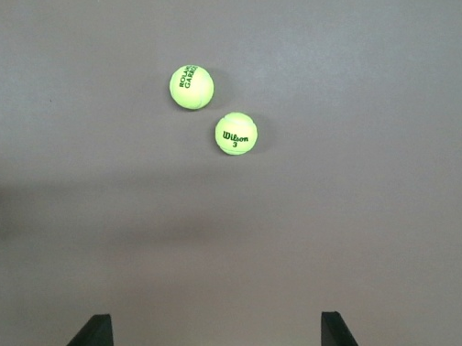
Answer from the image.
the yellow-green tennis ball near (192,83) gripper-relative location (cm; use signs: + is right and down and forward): -6, -17, 39
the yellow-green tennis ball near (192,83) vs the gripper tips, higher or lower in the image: higher
